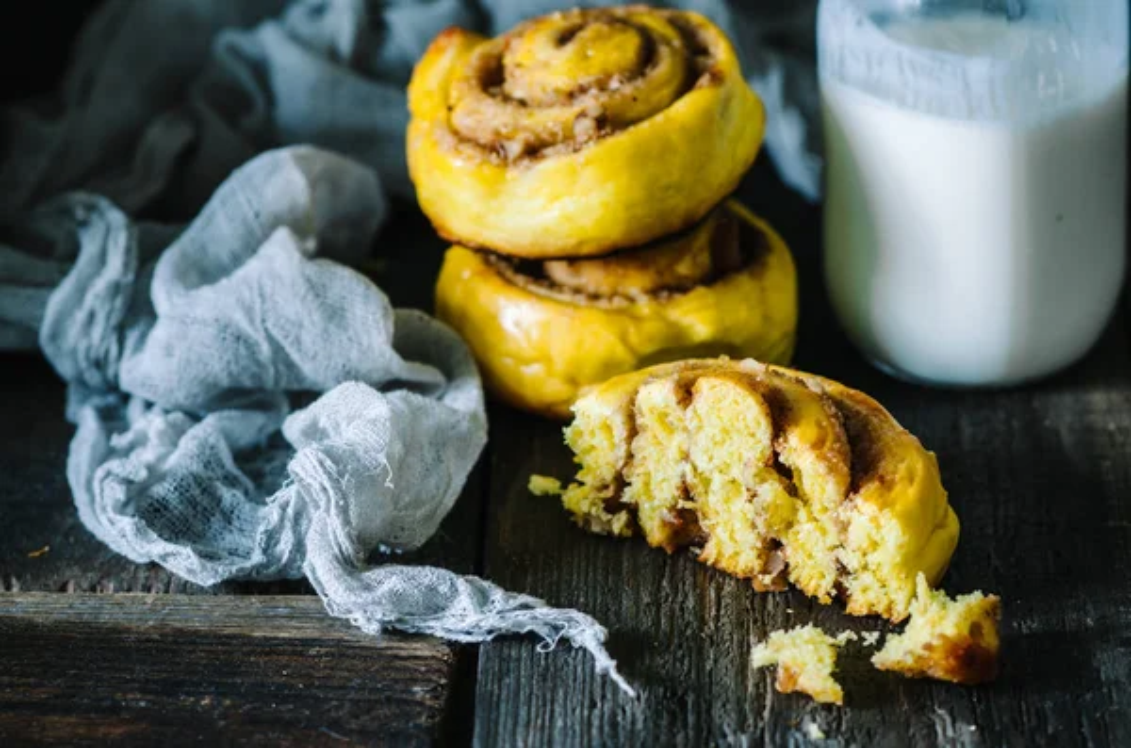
### What's the actual width across the bread crumb near (945,637)? Round it.
The span of the bread crumb near (945,637) from edge to edge is 3 cm.

### Work out how far the bottom cinnamon roll near (621,309) is from the bread crumb near (945,637). Round it.
Measured in 3D, the distance from the bottom cinnamon roll near (621,309) to the bread crumb near (945,637) is 12 cm.

### between the crumpled cloth near (247,417) and the bread crumb near (945,637) which is further from camera
Ranking the crumpled cloth near (247,417) and the bread crumb near (945,637) by depth, the farther comes out as the crumpled cloth.

### How long is the cut cinnamon roll near (766,481) please? Round it.
In the real world, the longest dimension of the cut cinnamon roll near (766,481) is about 8 cm.

